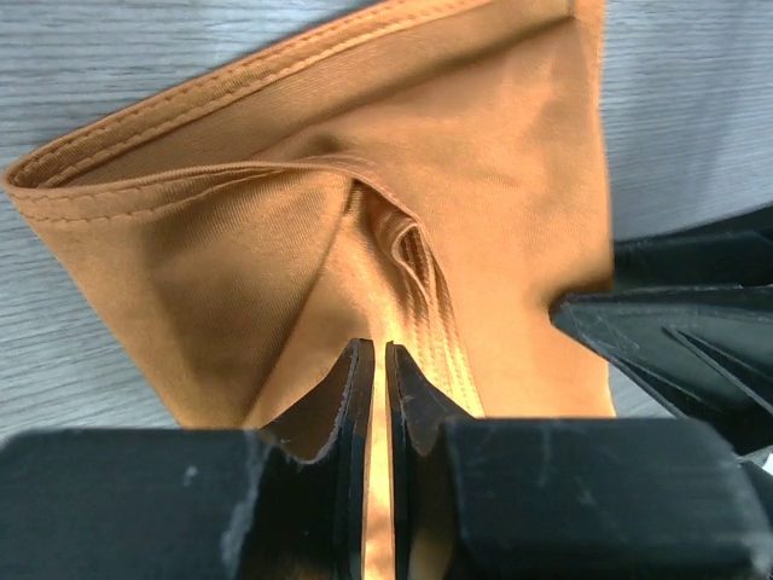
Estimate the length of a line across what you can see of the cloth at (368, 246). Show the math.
Physical span ≈ 16.7 cm
Opposite edges: (163, 399), (598, 77)
Span in the image = √((598 − 163)² + (399 − 77)²) = 541 px
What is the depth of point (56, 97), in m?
0.096
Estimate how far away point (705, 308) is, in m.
0.143
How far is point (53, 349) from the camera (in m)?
0.117
